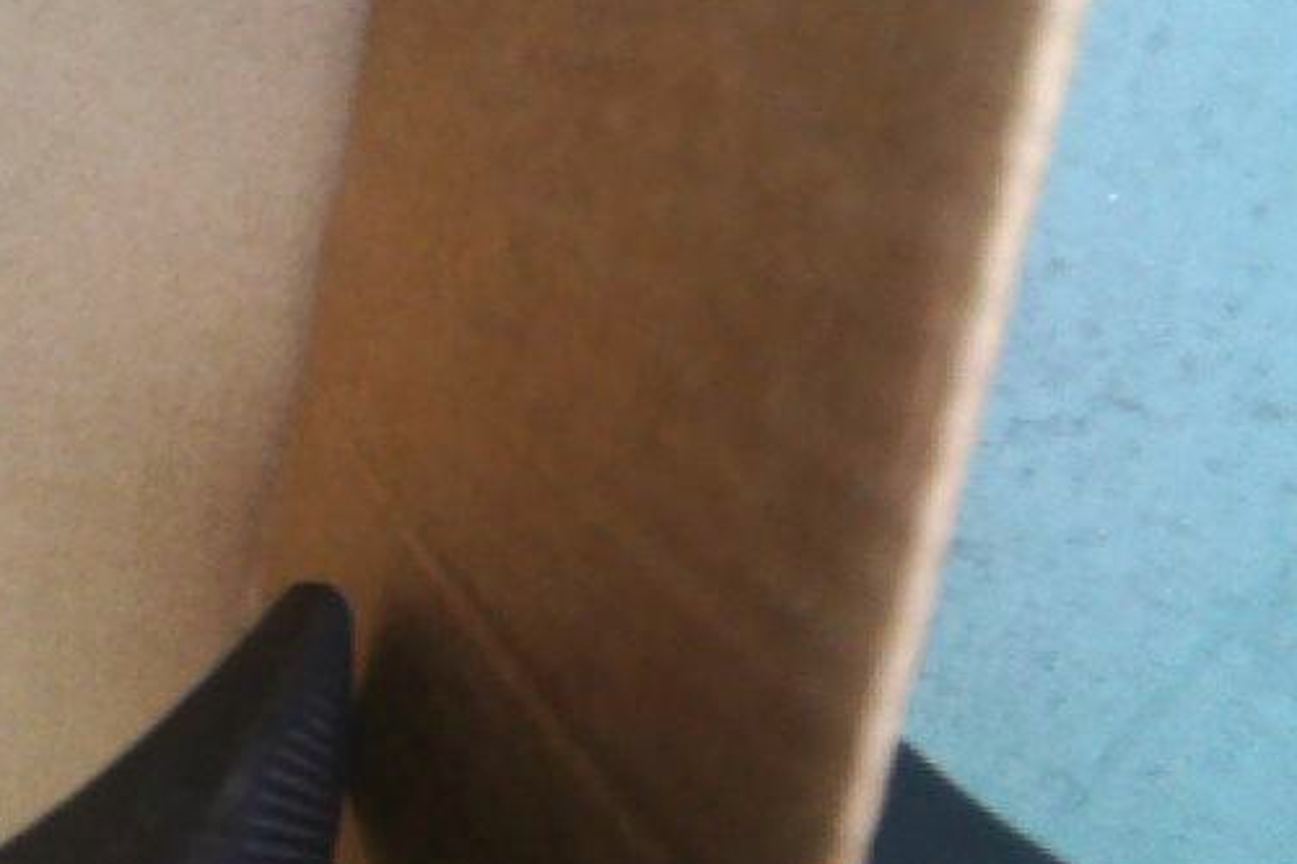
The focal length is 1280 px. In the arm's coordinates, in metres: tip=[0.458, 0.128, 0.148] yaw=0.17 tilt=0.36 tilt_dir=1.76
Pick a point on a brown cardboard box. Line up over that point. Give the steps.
Brown cardboard box: at (1, 245)
Going straight down, the gripper lands at: (517, 570)
Gap right in the image ≈ -0.069 m
Gap up in the image ≈ 0.043 m
Image right, in the arm's axes = (cos(yaw), sin(yaw)) = (cos(0.17), sin(0.17)) = (0.986, 0.169)
Image up, in the arm's axes = (-sin(yaw), cos(yaw)) = (-0.169, 0.986)
Move = gap right * image right + gap up * image up = -0.069 * (0.986, 0.169) + 0.043 * (-0.169, 0.986) = (-0.075, 0.031) m
Target = tip + move = (0.458, 0.128) + (-0.075, 0.031) = (0.383, 0.159) m
Length of the move = sqrt((-0.075)^2 + 0.031^2) = 0.081 m
Lined up before the move (within 0.02 m)? 0.081 >= 0.02, so no
